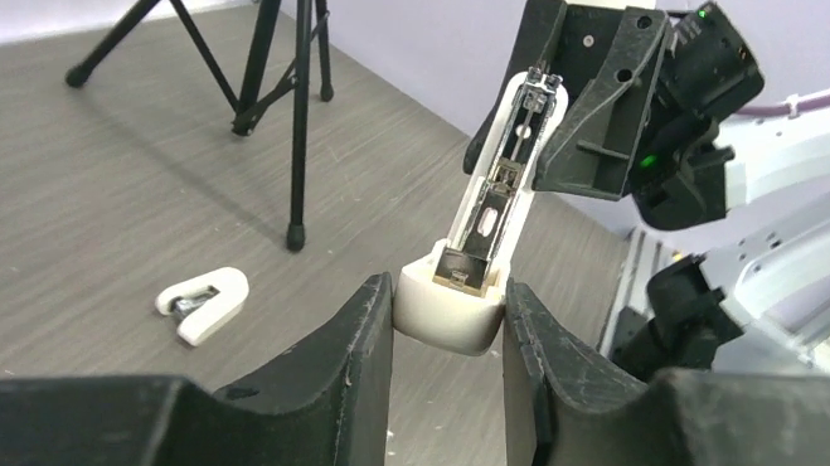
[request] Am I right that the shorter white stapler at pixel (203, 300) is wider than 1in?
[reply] Yes.
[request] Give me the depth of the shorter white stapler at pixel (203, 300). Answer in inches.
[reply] 16.8in.
